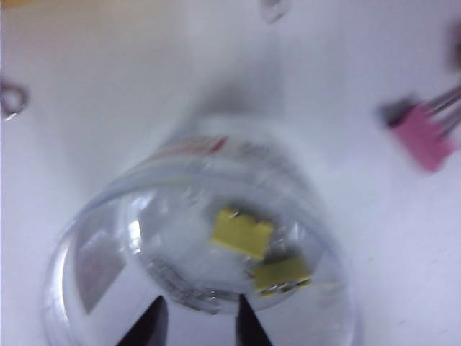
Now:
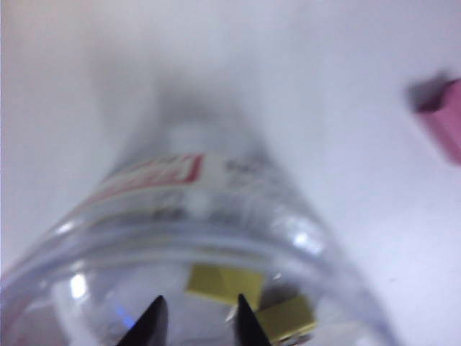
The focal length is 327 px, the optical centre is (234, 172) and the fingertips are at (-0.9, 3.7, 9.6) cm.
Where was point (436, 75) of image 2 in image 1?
[401, 100]
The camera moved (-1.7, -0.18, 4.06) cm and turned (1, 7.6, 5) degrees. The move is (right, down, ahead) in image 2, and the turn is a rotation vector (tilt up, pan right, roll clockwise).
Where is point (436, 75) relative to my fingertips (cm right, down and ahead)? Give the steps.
Match in image 1: (401, 100)
Lens distortion: small
Corrected for the turn = (401, 100) rotated by (-1, -7.6, -5) degrees = (343, 98)
Parallax in x = 343 − 436 = -93 px
Pixels from centre = 343 − 234 = 109 px
Depth = (focal length × move right − pixels from centre × move ahead) ÷ parallax = (327 × (-1.7) − 109 × 4.06) ÷ (-93) = (-555.9 − 442.54) ÷ (-93) = -998.44 ÷ (-93) = 10.7 cm
Right of the camera = (x − centre x) × depth ÷ focal length = (436 − 234) × 10.7 ÷ 327 = 6.6 cm
Down from the camera = (y − centre y) × depth ÷ focal length = (75 − 172) × 10.7 ÷ 327 = -3.2 cm
From the fingertips = (right, down, depth) − fingertips = (6.6, -3.2, 10.7) − (-0.9, 3.7, 9.6) = (7.5, -6.9, 1.1) cm
Between the fingers? no
